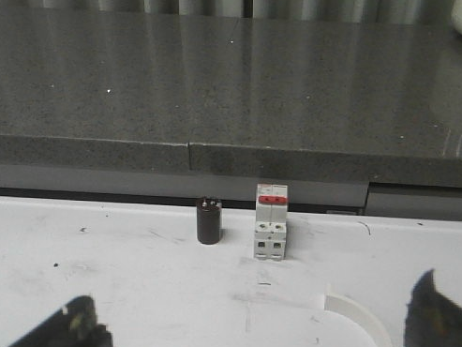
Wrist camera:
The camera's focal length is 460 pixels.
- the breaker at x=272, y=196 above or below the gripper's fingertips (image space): above
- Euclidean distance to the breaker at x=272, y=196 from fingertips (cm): 39.8
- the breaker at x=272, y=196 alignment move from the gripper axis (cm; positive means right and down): [2.4, 10.6]
